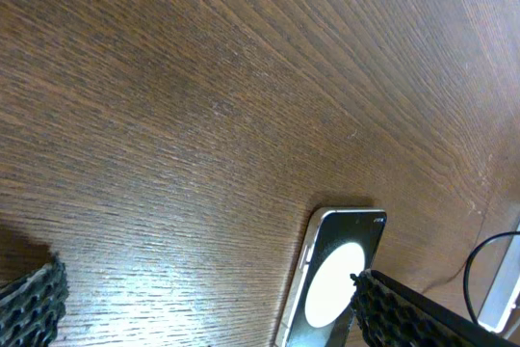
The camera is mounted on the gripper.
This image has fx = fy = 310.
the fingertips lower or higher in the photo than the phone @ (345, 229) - lower
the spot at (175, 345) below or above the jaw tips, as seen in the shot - below
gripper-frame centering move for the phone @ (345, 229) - right: 7.3 centimetres; down: 3.3 centimetres
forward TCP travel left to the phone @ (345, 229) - 7.4 centimetres
